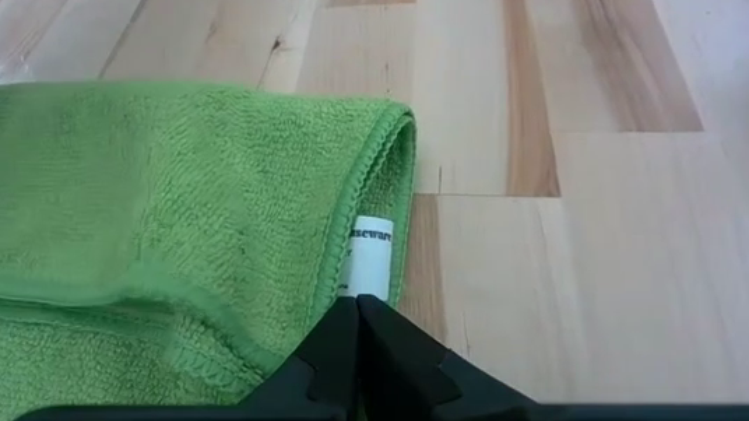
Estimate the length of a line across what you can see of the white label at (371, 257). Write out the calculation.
Real span: about 1.1 cm
Endpoints: (346, 255), (389, 260)
Span in pixels = sqrt((389 - 346)^2 + (260 - 255)^2) = 43 px
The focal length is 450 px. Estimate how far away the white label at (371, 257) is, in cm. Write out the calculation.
Depth = focal length * real span / span in pixels = 450 * 1.1 / 43 = 11.5 cm
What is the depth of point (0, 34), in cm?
22.1
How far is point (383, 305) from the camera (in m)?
0.098
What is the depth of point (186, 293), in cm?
11.3
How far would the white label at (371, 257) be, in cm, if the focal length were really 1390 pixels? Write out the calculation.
Depth = focal length * real span / span in pixels = 1390 * 1.1 / 43 = 35.6 cm
